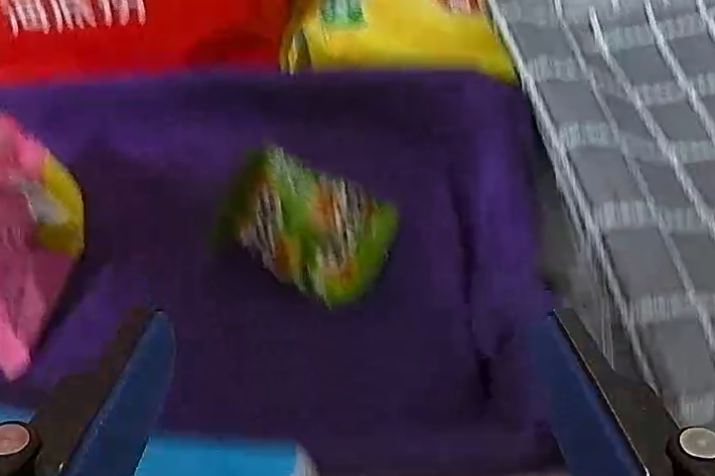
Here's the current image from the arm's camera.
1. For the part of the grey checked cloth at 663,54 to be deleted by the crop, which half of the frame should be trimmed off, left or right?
Right
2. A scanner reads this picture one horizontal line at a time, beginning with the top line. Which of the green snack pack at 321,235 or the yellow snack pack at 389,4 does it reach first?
The yellow snack pack
